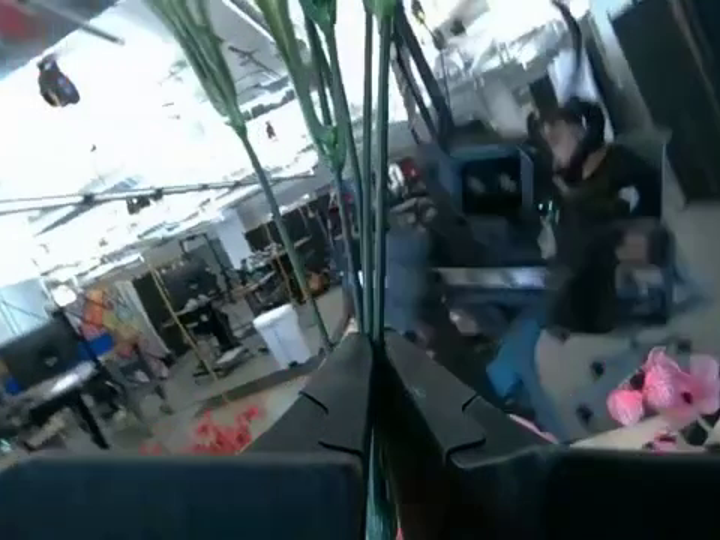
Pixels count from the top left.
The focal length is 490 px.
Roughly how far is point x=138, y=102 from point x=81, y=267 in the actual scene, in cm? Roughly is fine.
From point x=138, y=102 to point x=81, y=267 it is 171 centimeters.

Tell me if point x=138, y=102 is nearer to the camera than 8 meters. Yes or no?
Yes.

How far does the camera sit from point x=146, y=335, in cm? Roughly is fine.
In camera coordinates, point x=146, y=335 has a depth of 485 centimeters.

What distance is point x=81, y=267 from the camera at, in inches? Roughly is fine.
The distance from the camera to point x=81, y=267 is 184 inches.

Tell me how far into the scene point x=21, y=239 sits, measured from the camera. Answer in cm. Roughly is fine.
Point x=21, y=239 sits 435 centimeters from the camera.

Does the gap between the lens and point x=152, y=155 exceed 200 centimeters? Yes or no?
Yes.

